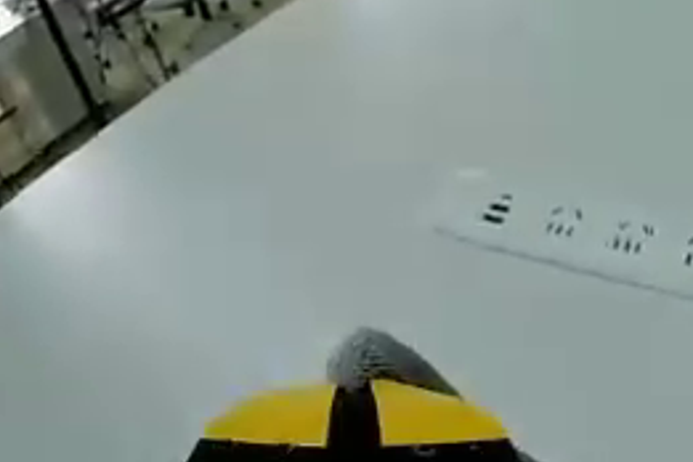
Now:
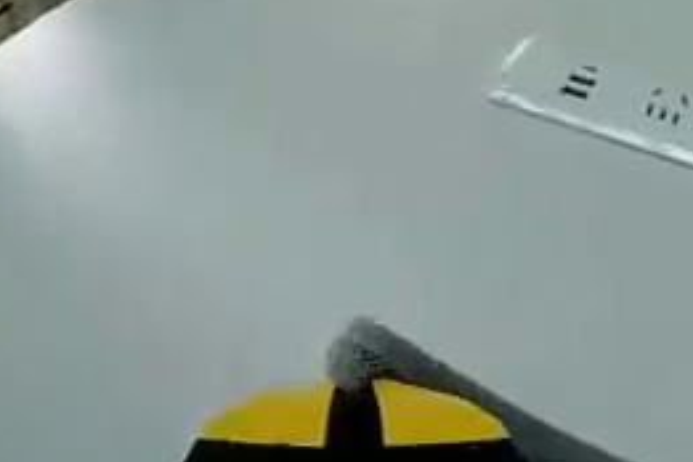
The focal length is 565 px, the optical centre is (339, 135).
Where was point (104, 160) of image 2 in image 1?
[146, 290]
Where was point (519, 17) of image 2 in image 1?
[456, 153]
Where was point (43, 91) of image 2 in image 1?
[83, 229]
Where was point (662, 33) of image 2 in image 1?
[570, 155]
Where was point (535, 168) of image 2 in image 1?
[458, 282]
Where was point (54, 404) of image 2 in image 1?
out of view
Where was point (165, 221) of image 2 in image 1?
[199, 336]
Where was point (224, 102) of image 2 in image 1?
[233, 240]
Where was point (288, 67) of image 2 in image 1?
[280, 209]
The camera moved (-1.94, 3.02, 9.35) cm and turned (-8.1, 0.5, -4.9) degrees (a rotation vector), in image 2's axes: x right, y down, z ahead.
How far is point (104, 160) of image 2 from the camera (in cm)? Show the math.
Match in image 1: (146, 290)
Lens distortion: too large to triangulate
Estimated depth ≈ 28.0 cm
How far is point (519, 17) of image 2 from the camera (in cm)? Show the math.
Match in image 1: (456, 153)
Lens distortion: too large to triangulate
Estimated depth ≈ 29.8 cm
